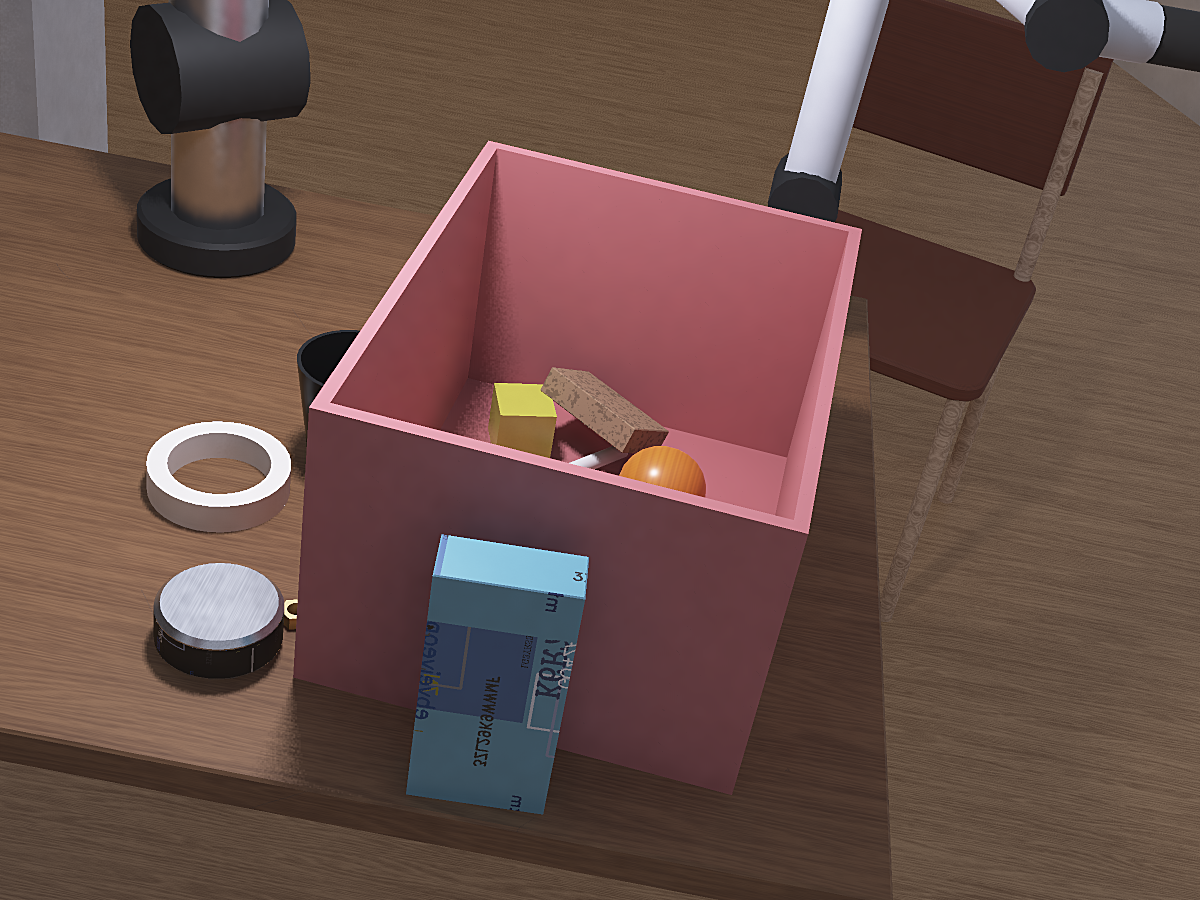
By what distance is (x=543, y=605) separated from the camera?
3.011 feet

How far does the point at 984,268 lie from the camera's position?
2652 millimetres

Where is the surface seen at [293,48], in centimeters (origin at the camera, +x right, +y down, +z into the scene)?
(-26.4, -34.6, 140.0)

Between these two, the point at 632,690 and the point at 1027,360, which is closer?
the point at 632,690

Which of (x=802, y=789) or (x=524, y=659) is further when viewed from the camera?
(x=802, y=789)

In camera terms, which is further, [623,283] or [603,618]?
[623,283]

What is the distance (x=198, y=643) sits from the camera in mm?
1047

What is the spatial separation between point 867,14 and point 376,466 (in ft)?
2.02

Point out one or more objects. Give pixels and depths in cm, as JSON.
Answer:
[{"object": "box", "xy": [495, 672], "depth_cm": 95.0}, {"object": "block", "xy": [522, 418], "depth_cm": 128.4}]

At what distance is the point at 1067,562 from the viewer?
2.81 metres

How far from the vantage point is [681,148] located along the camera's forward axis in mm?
3937

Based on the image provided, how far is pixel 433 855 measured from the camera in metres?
2.09

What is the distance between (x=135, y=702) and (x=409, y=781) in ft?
0.62

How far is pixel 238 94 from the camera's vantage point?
4.545 ft

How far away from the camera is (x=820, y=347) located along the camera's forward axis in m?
1.23

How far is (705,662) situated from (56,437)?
561 mm

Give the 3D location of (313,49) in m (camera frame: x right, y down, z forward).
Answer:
(-0.719, -1.005, 4.076)

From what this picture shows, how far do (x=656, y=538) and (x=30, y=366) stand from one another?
0.63m
